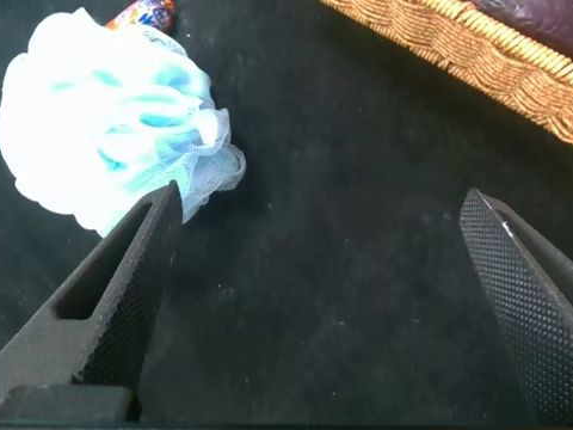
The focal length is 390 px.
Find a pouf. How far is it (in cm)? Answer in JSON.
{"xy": [111, 121], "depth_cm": 20.6}
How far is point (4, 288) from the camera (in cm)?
34.2
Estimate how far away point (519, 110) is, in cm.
23.9
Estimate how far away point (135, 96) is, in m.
0.213
